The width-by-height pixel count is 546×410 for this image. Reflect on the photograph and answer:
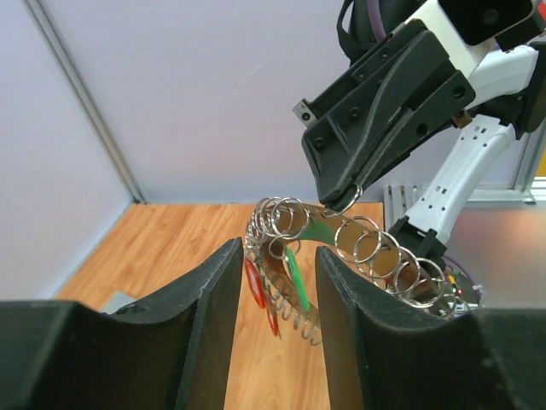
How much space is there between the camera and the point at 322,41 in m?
0.655

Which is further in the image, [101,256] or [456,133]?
[101,256]

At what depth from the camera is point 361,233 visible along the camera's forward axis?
0.542 ft

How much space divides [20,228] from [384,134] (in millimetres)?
791

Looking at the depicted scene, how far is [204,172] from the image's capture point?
3.031ft

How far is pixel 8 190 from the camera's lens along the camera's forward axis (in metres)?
0.671

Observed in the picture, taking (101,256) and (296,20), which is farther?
(101,256)

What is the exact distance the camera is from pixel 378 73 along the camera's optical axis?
0.675 feet

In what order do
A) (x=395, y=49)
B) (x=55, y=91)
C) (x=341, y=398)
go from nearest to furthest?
(x=341, y=398)
(x=395, y=49)
(x=55, y=91)

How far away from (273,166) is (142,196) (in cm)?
44.9

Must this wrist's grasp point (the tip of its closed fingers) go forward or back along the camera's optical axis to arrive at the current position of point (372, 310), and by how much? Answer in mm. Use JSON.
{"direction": "back", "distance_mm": 74}

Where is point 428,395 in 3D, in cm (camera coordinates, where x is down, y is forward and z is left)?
(2.4, 4.3, -2.0)

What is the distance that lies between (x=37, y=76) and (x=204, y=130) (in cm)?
37.8

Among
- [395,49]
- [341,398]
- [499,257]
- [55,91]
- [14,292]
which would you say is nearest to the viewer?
[341,398]

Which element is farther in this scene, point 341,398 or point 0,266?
point 0,266

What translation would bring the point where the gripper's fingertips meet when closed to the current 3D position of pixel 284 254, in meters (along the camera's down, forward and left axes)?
(0.005, 0.024, -0.004)

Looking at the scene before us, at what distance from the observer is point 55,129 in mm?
776

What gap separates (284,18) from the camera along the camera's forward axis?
643mm

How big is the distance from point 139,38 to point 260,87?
0.287 m

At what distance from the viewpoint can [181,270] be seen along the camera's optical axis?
0.738 m

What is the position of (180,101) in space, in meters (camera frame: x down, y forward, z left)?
(-0.257, 0.801, 0.236)

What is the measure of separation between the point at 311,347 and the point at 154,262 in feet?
1.382

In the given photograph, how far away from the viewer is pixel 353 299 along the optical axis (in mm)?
84

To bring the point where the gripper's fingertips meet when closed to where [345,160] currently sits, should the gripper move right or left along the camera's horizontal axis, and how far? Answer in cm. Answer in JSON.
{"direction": "right", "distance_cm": 3.7}

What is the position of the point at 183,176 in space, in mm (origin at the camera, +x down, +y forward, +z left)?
(-90, 946, 268)

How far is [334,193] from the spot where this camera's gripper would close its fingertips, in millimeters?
41
